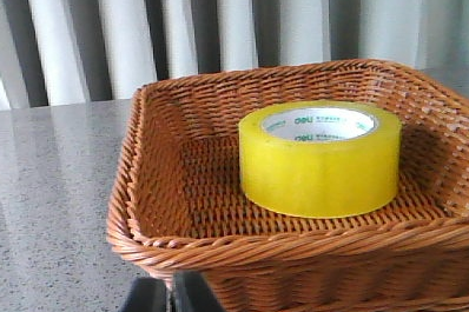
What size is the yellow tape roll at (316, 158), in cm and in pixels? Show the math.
Physical size ≈ 10.6 cm
Opposite edges: (239, 159), (397, 159)
Size in pixels = 397 - 239 = 158 px
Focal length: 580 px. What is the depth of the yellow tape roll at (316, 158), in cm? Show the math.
Depth = focal length * physical size / size in pixels = 580 * 10.6 / 158 = 38.9 cm
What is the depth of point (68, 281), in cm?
36.4
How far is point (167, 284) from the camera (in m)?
0.261
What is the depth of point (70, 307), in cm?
33.7
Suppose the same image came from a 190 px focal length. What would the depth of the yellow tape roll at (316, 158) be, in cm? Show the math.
Depth = focal length * physical size / size in pixels = 190 * 10.6 / 158 = 12.7 cm
